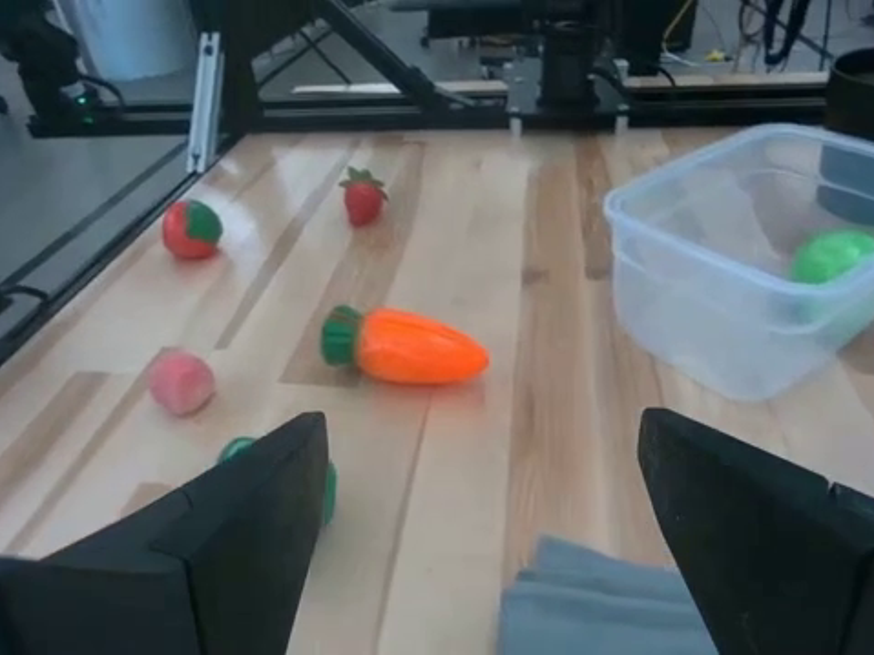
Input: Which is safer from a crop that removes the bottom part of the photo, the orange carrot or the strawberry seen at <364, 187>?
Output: The strawberry
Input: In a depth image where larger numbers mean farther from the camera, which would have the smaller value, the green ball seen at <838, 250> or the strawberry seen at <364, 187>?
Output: The green ball
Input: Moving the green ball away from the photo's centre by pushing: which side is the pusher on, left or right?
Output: Left
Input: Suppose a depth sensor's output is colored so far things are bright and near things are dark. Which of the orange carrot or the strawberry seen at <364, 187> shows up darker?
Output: The orange carrot
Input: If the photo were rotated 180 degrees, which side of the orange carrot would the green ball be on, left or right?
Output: Left
